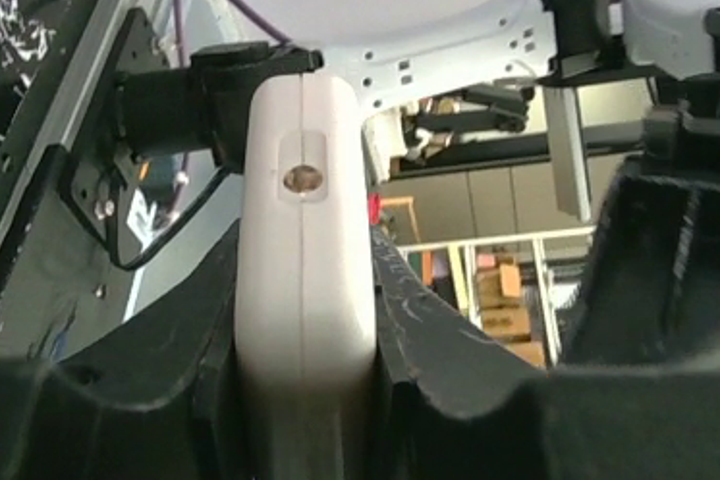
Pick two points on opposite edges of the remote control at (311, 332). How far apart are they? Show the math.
Real size ≈ 1.6 cm
Edges: (234, 332), (375, 332)
Apparent size = 375 - 234 = 141 px
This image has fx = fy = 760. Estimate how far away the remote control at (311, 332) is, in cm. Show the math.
Distance = focal length * real size / apparent size = 760 * 1.6 / 141 = 8.6 cm
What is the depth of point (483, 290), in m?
3.882
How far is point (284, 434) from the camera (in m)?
0.087
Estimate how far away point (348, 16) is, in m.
0.872
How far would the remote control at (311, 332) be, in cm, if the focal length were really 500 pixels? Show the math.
Distance = focal length * real size / apparent size = 500 * 1.6 / 141 = 5.7 cm
